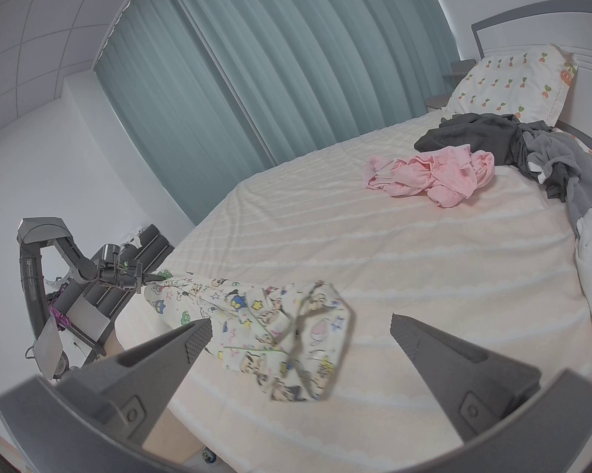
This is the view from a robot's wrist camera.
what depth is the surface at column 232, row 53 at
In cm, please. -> 107.1 cm
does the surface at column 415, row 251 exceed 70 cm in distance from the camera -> nope
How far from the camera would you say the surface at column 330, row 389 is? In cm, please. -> 21.7 cm
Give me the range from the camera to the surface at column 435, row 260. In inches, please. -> 10.9 in
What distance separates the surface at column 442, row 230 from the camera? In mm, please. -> 311 mm
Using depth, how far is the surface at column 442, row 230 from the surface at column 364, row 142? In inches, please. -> 31.8 in
